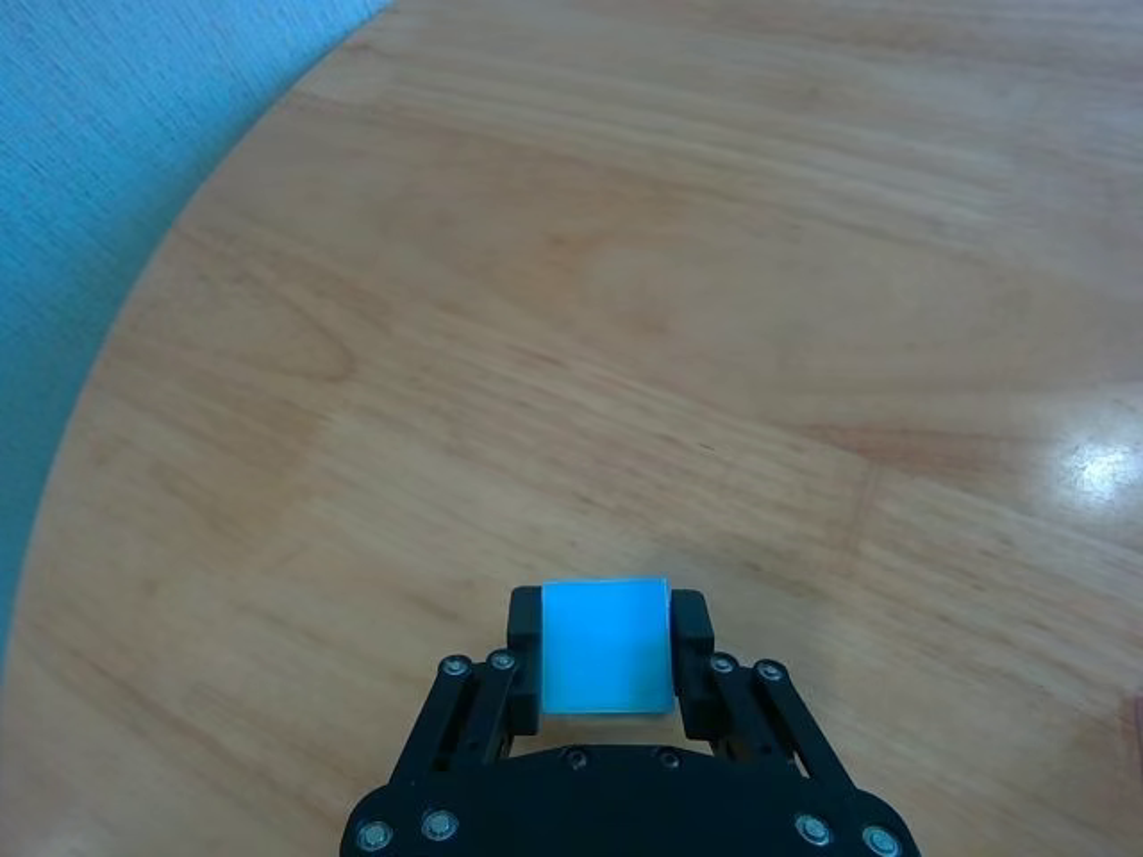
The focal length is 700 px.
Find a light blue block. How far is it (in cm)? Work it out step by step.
Location: (604, 625)
Edge pixels: (607, 581), (607, 713)
Apparent size = 713 - 581 = 132 px
Physical size ~ 2.9 cm
Distance from the camera = focal length * physical size / apparent size = 700 * 2.9 / 132 = 15.4 cm
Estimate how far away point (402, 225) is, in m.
0.27
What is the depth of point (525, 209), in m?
0.26
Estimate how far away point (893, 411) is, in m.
0.21
